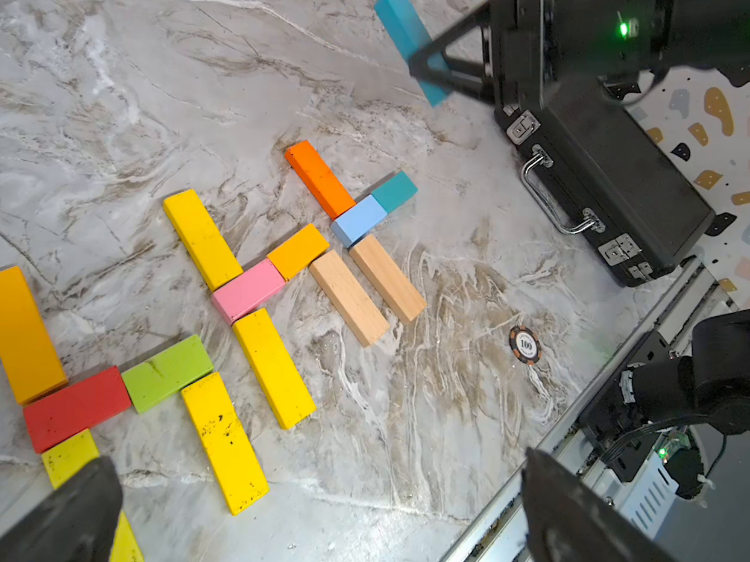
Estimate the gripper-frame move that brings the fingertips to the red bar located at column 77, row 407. 0.164 meters to the left, then 0.128 meters down, then 0.137 meters forward.
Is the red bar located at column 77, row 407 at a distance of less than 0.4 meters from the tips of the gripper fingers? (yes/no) Yes.
